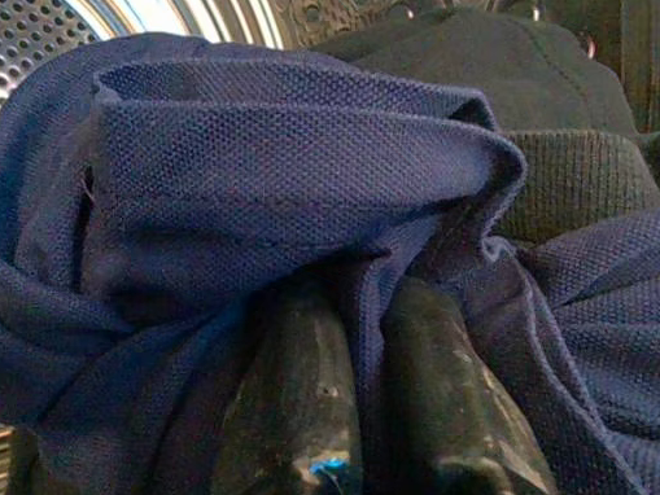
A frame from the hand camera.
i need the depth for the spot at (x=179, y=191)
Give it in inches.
From the lens, the spot at (x=179, y=191) is about 2.5 in away.
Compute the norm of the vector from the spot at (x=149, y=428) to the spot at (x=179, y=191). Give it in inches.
Measured in 3D, the distance from the spot at (x=149, y=428) to the spot at (x=179, y=191) is 1.9 in.
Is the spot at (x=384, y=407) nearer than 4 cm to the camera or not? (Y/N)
N
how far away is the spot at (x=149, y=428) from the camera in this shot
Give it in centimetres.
Measured from the camera, the spot at (x=149, y=428) is 9.0 cm away.
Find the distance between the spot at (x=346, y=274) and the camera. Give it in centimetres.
Seen from the camera, the spot at (x=346, y=274) lies at a depth of 7.5 cm.
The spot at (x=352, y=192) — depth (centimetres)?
The spot at (x=352, y=192) is at a depth of 6.7 cm.
